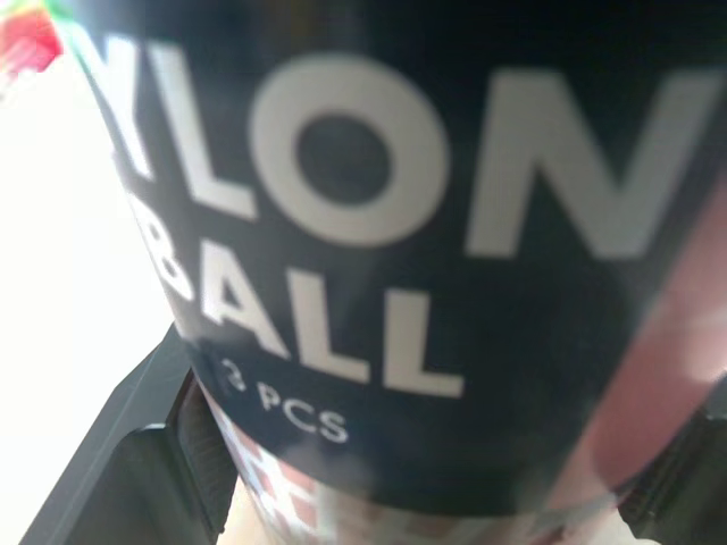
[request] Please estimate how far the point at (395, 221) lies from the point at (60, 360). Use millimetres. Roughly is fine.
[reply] 149 mm
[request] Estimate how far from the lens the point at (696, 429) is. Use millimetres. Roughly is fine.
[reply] 60 mm
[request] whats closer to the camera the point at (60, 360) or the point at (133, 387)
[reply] the point at (133, 387)
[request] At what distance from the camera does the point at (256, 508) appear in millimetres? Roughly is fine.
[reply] 72 mm
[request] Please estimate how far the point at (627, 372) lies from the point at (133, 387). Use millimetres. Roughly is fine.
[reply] 65 mm
